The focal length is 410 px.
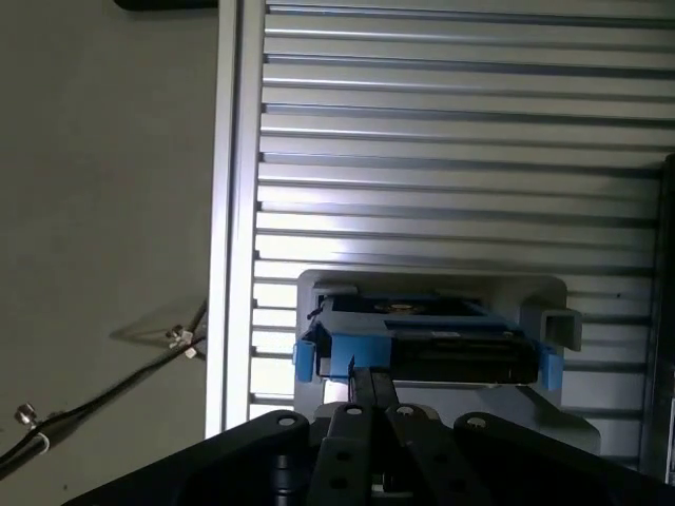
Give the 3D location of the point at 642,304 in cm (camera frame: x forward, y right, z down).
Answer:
(33.4, 24.8, 4.0)

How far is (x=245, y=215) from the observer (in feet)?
1.11

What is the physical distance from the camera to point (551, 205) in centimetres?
33.3

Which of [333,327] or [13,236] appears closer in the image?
[333,327]

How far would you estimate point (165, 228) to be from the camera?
1140 millimetres

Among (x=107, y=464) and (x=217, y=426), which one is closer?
(x=217, y=426)

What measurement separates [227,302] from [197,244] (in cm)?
85.0

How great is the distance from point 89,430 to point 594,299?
1331 millimetres

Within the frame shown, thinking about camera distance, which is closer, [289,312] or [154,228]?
[289,312]

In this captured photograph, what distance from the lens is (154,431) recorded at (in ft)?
3.84

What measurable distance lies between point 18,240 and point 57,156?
0.26m

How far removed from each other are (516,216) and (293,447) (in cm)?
29.2

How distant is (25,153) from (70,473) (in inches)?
36.32

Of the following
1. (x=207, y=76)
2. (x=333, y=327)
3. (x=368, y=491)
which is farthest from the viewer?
(x=207, y=76)

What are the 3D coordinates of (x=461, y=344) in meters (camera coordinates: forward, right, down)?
(0.186, 0.055, 0.040)

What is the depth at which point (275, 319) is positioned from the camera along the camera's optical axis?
0.34 m

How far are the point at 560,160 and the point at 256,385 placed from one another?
31.0cm

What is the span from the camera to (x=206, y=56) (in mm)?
1120

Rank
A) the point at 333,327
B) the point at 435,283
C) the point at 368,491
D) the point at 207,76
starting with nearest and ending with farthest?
the point at 368,491 < the point at 333,327 < the point at 435,283 < the point at 207,76

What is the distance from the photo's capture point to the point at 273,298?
0.34 metres

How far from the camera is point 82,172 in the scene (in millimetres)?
1146

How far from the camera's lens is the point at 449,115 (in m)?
0.33

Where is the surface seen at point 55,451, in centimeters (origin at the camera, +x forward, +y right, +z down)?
(117.2, -81.5, 56.3)
